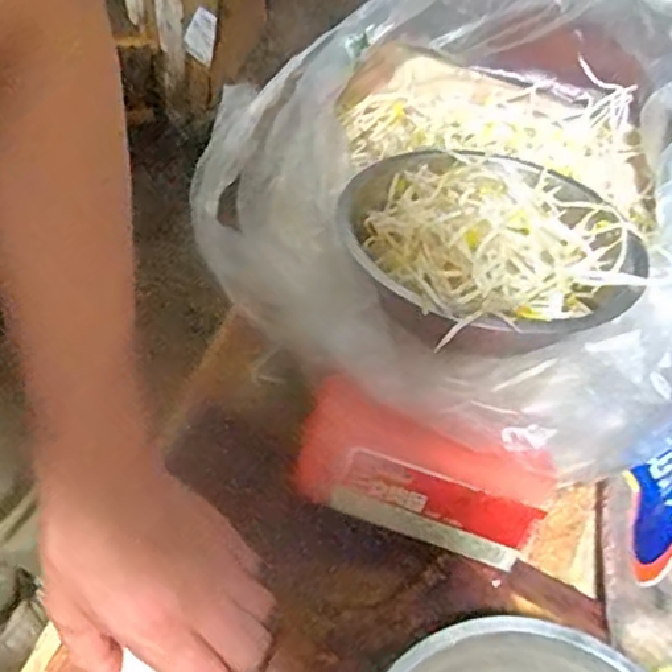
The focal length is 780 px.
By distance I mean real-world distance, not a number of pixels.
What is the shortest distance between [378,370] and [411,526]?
9.8 cm

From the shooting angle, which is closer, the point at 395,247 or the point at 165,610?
the point at 165,610

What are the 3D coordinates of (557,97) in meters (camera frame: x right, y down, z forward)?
(0.196, -0.216, 0.715)

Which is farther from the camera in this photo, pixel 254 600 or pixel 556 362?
pixel 556 362

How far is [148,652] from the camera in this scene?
385 millimetres

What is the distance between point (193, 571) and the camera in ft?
1.321

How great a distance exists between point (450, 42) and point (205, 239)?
34.3 cm

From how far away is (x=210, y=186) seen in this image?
0.519 m

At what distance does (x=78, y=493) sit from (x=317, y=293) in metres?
0.184

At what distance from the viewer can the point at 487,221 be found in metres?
0.476

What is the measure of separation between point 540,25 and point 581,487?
38.4 centimetres

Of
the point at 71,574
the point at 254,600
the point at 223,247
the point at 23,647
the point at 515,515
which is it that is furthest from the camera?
the point at 23,647

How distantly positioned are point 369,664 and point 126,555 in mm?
175

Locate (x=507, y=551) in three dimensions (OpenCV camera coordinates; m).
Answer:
(0.098, 0.125, 0.474)

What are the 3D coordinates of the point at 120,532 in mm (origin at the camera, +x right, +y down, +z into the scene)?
(-110, 99, 385)

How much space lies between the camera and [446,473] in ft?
1.491

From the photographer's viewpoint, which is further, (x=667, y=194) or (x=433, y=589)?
(x=667, y=194)

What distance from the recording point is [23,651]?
106.8 centimetres

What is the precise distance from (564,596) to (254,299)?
0.873 ft

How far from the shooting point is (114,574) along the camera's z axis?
0.381 m

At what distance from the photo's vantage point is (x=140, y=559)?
387mm

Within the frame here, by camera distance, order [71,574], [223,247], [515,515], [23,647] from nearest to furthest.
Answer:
[71,574], [515,515], [223,247], [23,647]

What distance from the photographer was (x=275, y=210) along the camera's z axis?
517 millimetres
